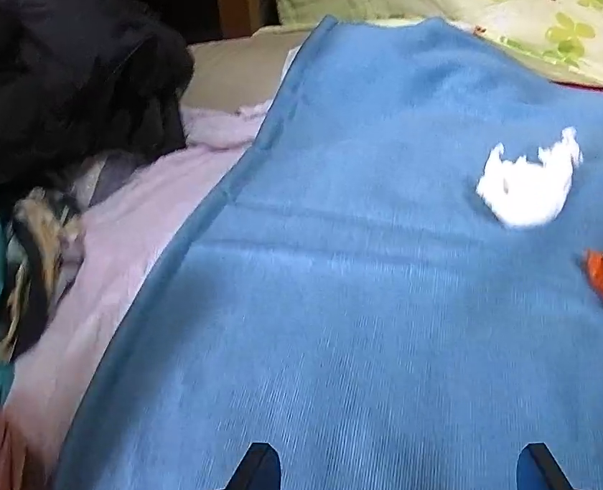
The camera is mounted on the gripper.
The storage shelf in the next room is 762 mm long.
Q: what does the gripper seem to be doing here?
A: probably picking up items off a bed
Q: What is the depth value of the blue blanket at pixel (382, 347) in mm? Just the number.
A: 207
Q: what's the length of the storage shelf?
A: The storage shelf is 762 mm long.
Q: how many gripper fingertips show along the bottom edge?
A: Two dark fingertips are visible.
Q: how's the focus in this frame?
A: a bit soft and grainy
